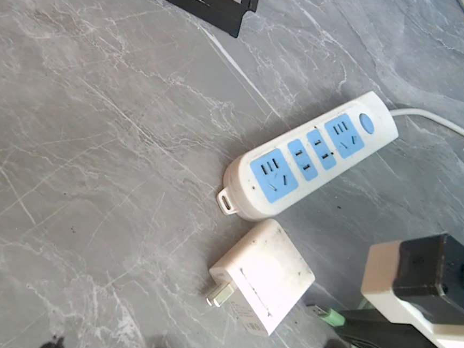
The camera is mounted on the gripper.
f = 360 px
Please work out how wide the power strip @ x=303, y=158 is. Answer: Side to side, the width of the power strip @ x=303, y=158 is about 5.0 centimetres.
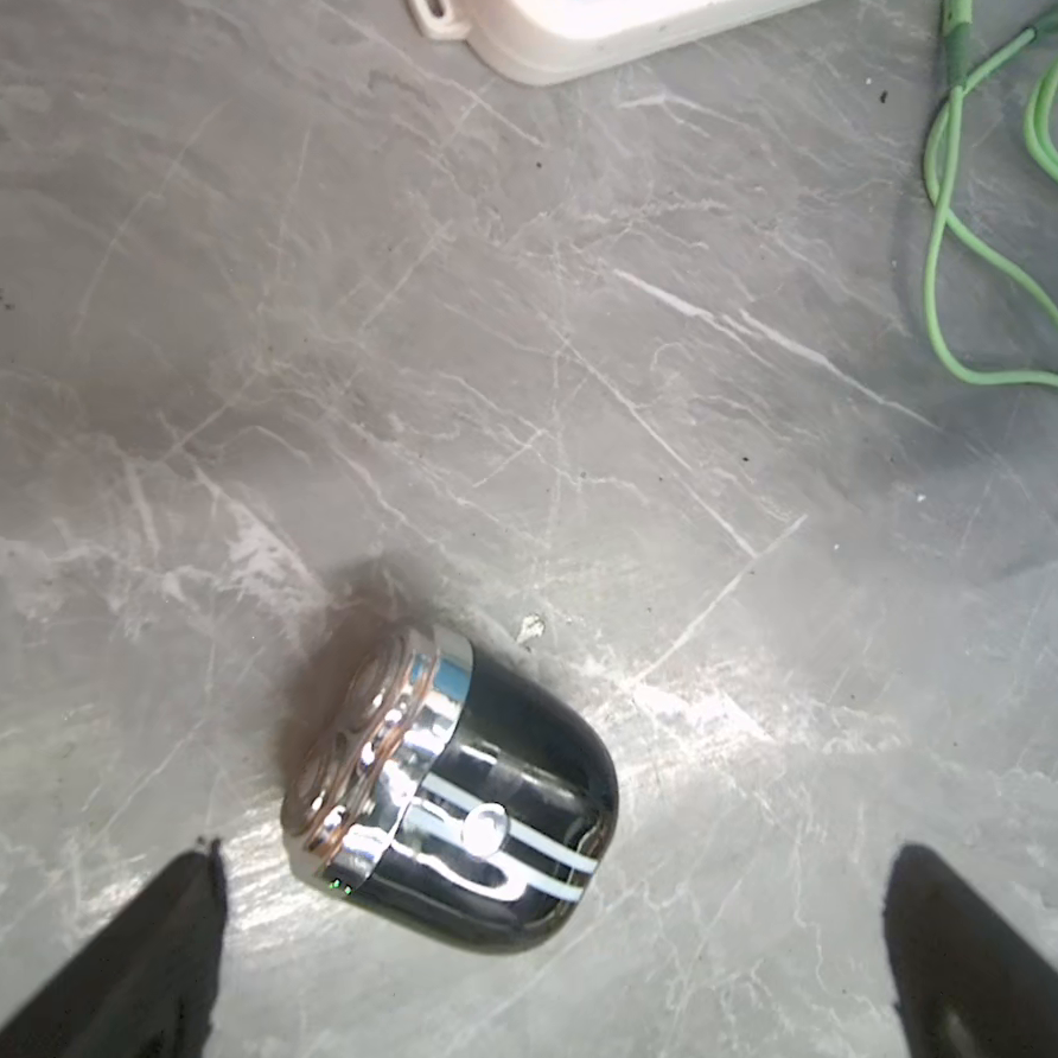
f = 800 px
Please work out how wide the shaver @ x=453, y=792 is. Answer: Side to side, the width of the shaver @ x=453, y=792 is about 6.9 centimetres.
